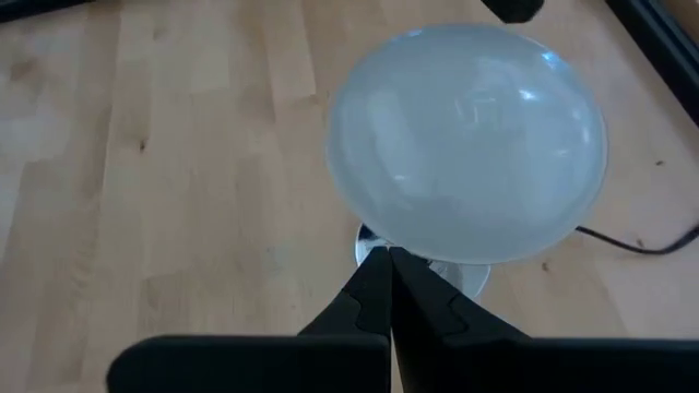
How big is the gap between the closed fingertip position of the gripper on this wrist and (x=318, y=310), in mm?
170

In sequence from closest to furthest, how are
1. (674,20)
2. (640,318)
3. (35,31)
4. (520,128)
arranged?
(520,128), (640,318), (674,20), (35,31)

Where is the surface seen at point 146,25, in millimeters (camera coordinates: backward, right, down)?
(-410, -240, -202)

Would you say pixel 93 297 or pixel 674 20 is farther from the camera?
pixel 674 20

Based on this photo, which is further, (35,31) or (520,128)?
(35,31)

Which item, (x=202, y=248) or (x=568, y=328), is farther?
(x=202, y=248)

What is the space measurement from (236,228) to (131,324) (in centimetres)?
10.6

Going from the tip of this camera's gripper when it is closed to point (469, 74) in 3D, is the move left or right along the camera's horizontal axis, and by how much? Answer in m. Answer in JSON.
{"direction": "right", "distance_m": 0.028}

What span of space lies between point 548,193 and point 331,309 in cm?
7.7

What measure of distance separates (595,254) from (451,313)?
0.249m

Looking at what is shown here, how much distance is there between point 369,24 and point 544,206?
1.074ft

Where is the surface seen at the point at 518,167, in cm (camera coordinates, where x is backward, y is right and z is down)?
(-10.8, 5.0, -1.0)

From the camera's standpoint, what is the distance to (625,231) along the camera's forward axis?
0.855 feet

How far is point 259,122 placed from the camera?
0.336m

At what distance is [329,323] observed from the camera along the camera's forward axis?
62 mm

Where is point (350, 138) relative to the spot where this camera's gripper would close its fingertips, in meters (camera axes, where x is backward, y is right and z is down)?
(-0.009, -0.012, -0.039)

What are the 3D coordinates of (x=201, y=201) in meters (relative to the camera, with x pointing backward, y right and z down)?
(-0.310, -0.133, 0.002)

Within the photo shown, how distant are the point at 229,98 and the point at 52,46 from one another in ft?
0.822

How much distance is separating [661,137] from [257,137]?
0.343 meters

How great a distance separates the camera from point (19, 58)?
0.411 metres

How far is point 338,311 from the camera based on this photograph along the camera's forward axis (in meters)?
0.066

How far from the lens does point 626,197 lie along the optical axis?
271 millimetres

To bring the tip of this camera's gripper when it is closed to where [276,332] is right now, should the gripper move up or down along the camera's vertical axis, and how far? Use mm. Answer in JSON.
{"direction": "down", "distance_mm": 79}

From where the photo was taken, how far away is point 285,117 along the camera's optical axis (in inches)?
13.21

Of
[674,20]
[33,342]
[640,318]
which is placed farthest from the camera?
[674,20]

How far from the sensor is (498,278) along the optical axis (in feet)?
0.844

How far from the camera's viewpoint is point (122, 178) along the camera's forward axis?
1.077 ft
